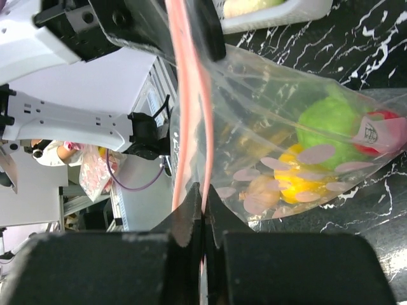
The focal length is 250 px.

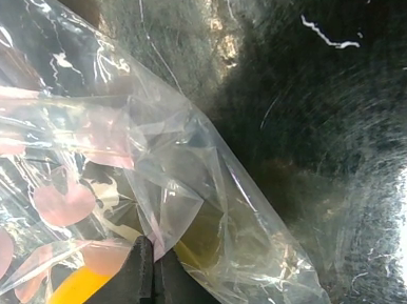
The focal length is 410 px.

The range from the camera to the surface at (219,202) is 136 millimetres.
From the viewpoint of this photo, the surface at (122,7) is 108 millimetres away.
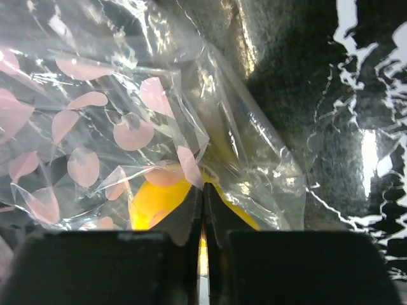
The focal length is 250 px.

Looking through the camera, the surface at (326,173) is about 145 millimetres away.
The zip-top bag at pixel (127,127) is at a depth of 161 millimetres.
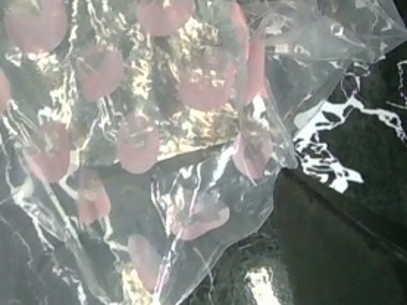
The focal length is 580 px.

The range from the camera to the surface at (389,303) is 93 millimetres.
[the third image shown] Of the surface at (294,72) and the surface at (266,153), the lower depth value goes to the surface at (294,72).
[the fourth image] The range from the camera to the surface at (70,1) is 229 millimetres.
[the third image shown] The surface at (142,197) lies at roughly 157 millimetres from the camera.
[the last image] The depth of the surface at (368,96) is 249 millimetres.
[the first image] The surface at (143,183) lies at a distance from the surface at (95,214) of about 2305 millimetres.
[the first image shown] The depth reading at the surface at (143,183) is 768 millimetres.
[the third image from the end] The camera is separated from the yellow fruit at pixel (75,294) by 142 millimetres.
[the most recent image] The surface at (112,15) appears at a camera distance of 231 millimetres.
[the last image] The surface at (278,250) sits 305 millimetres from the camera.
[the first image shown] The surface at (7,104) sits 353 millimetres from the camera.
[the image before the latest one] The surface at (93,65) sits 145 millimetres from the camera.
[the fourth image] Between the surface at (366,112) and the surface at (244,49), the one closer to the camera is the surface at (244,49).
